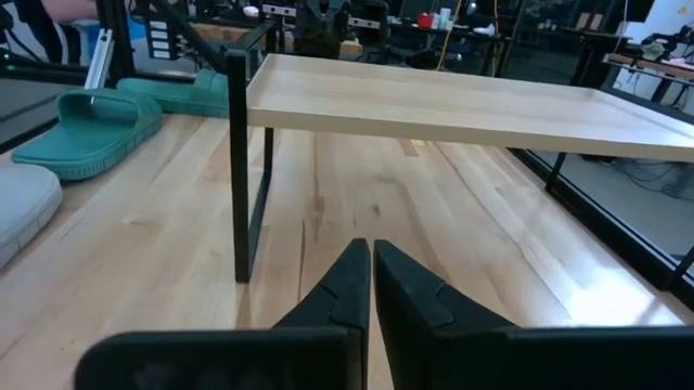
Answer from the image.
* **more distant of point <566, 106> / point <551, 243>:** Point <551, 243>.
* **point <551, 243> to point <68, 333> straight line:** 455mm.
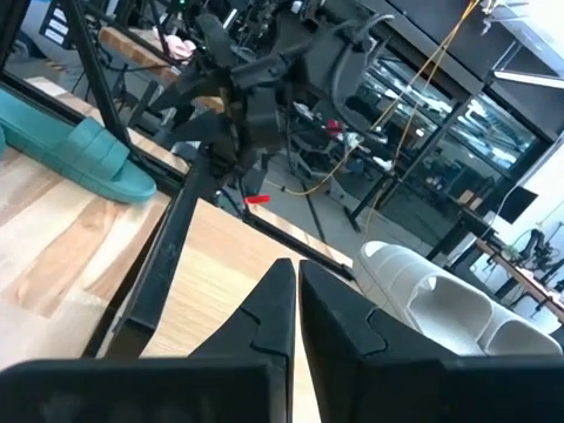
* **more distant of point <504, 263> / point <369, 246>:** Point <504, 263>.
* **point <358, 188> to point <371, 170> straight line:** 278mm.
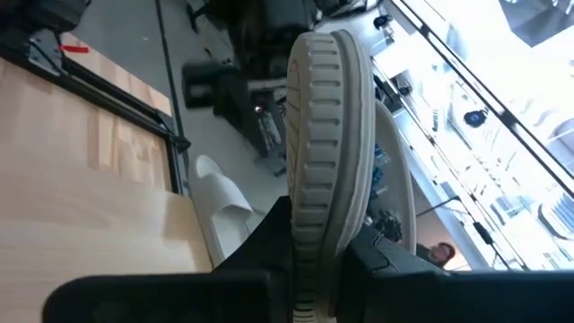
* **more distant of point <455, 95> / point <194, 185>:** Point <455, 95>.
* **point <455, 95> to point <265, 266> straight line:** 5021mm.
